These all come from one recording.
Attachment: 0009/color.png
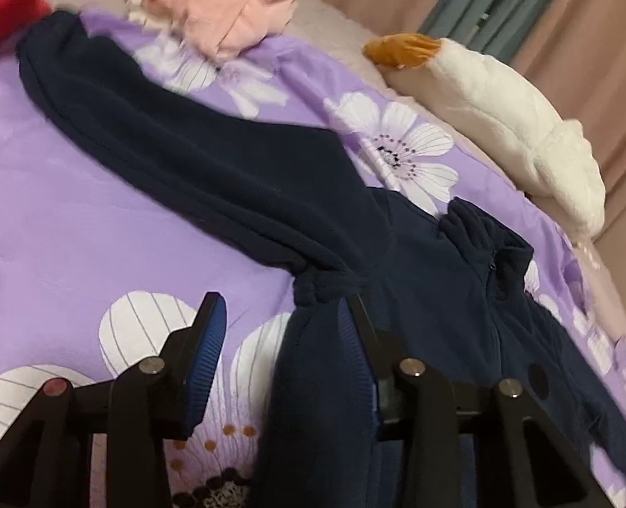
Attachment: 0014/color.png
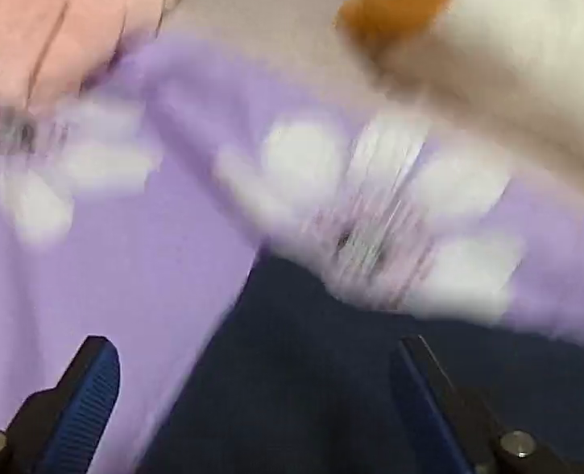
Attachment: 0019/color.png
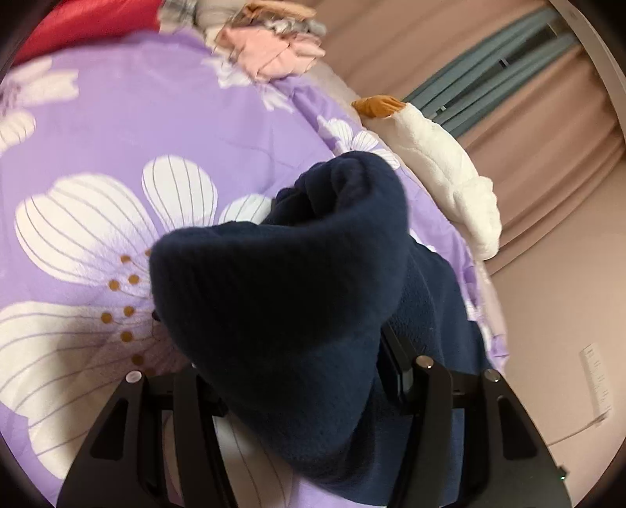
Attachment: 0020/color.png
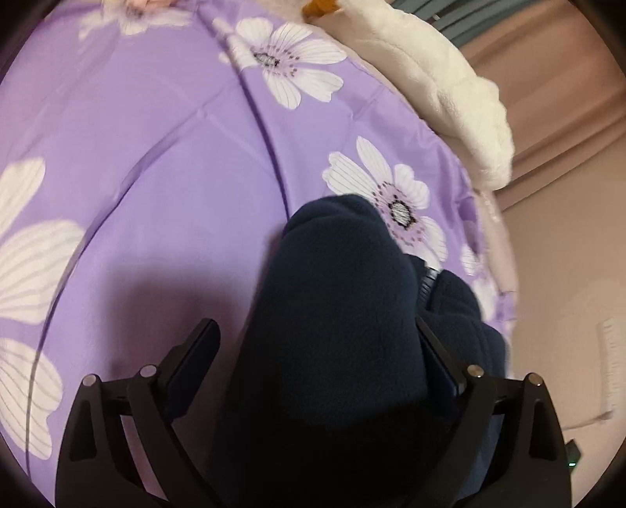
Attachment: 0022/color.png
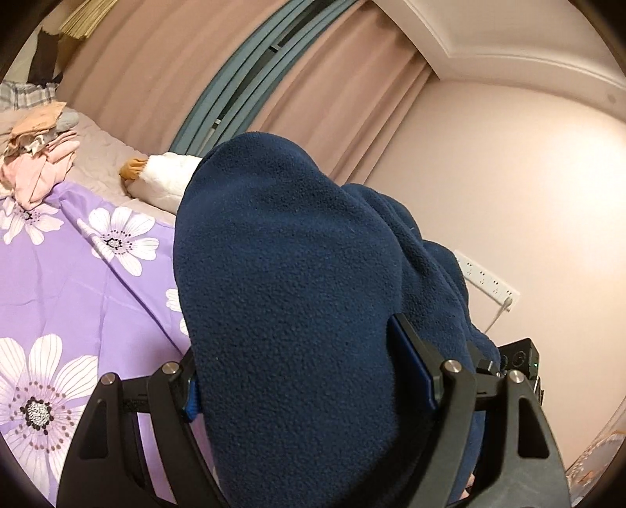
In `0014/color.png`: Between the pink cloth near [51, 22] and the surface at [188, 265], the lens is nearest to the surface at [188, 265].
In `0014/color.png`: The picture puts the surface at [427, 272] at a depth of 335 mm.
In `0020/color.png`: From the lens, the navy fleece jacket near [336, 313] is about 97 mm away.
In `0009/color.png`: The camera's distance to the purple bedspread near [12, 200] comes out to 143 mm.
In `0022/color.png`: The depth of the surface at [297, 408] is 64 mm.
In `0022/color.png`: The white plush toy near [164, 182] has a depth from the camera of 558 mm.
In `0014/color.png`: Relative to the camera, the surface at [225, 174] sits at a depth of 346 mm.
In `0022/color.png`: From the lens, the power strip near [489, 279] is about 789 mm away.
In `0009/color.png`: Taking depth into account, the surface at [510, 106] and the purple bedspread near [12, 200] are 674 mm apart.
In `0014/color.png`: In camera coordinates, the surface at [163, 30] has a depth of 425 mm.
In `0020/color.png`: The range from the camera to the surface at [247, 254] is 153 mm.
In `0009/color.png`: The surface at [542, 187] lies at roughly 490 mm from the camera.
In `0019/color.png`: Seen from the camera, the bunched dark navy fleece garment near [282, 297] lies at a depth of 51 mm.
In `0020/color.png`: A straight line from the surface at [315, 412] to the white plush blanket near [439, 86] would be 468 mm long.
